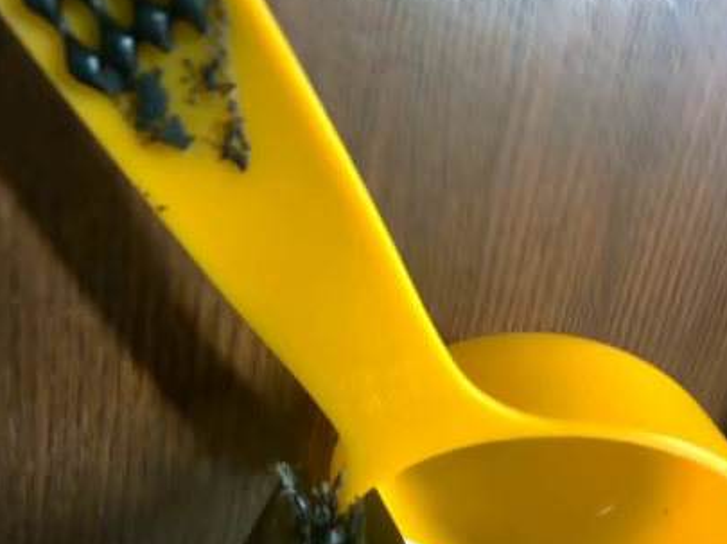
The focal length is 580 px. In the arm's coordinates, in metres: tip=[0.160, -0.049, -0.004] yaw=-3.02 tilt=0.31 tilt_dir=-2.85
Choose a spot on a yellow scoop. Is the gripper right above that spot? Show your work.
Yellow scoop: pixel (571, 489)
Spot straight below the gripper: (315, 458)
Offset right in the picture ~ 0.048 m
Offset up in the picture ~ -0.010 m
Picture right, in the arm's axes = (cos(yaw), sin(yaw)) = (cos(-3.02), sin(-3.02)) = (-0.993, -0.121)
Picture up, in the arm's axes = (-sin(yaw), cos(yaw)) = (0.121, -0.993)
Move = offset right * picture right + offset up * picture up = 0.048 * (-0.993, -0.121) + (-0.010) * (0.121, -0.993) = (-0.049, 0.004) m
New position = tip + move = (0.160, -0.049) + (-0.049, 0.004) = (0.111, -0.045) m
Distance to move = sqrt((-0.049)**2 + 0.004**2) = 0.049 m
Lined up (within 0.02 m)? 0.049 >= 0.02, so no
